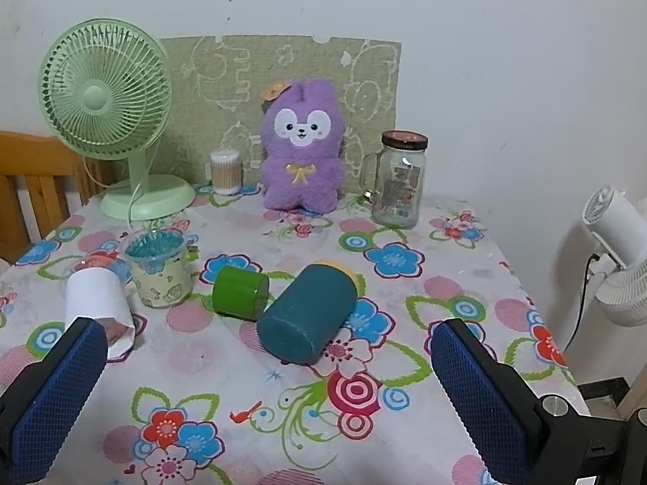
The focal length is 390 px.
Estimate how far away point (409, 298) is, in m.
0.43
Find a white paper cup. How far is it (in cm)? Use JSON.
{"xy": [98, 304], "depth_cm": 33.0}
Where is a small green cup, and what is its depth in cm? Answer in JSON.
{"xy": [240, 292], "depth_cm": 38.6}
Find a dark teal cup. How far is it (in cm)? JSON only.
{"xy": [303, 317], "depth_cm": 33.5}
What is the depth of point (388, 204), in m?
0.58
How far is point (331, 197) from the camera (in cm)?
63.7
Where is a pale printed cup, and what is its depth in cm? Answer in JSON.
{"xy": [161, 273], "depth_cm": 39.4}
